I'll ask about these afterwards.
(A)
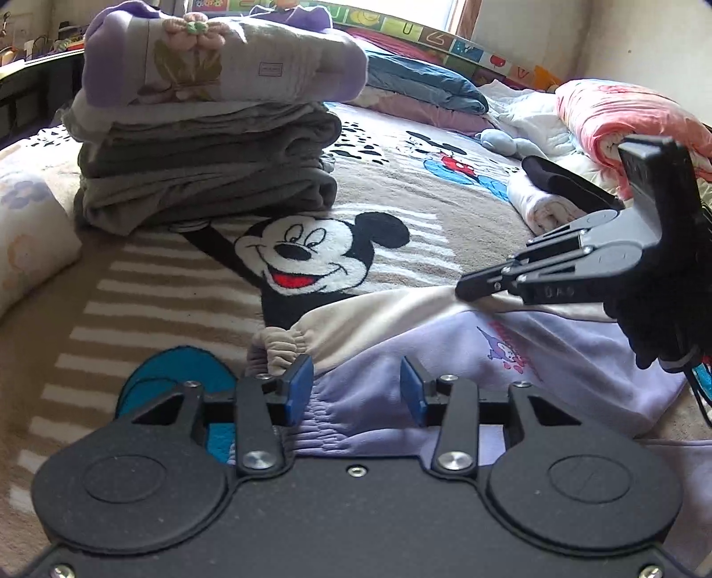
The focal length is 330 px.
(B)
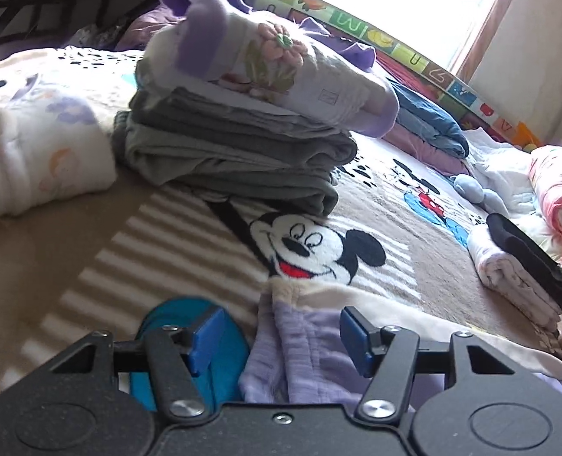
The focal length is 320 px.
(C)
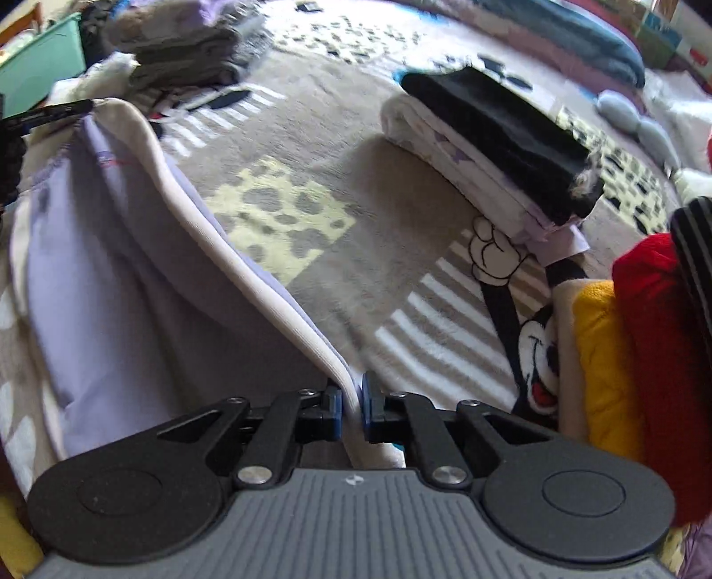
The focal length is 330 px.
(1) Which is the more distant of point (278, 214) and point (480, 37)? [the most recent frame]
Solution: point (480, 37)
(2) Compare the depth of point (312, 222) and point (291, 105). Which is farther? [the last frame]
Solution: point (291, 105)
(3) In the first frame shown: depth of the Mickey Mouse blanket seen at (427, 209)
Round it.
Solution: 0.38 m
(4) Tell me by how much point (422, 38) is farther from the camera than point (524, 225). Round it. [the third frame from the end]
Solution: 0.75 m
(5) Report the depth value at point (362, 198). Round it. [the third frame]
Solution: 0.31 m
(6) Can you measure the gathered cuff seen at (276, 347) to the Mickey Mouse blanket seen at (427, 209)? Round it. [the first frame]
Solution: 0.28 m
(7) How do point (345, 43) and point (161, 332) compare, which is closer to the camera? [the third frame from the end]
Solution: point (161, 332)
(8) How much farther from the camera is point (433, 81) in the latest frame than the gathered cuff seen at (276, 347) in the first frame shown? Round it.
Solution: 0.12 m
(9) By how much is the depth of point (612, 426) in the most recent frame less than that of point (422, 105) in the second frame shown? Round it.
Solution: 0.92 m
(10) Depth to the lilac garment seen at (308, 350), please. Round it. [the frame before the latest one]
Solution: 0.19 m
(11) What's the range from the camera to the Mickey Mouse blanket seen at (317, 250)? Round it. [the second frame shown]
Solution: 0.32 m
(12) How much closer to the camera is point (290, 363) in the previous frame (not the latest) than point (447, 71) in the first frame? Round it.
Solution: 0.84 m
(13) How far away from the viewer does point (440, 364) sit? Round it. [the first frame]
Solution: 0.17 m
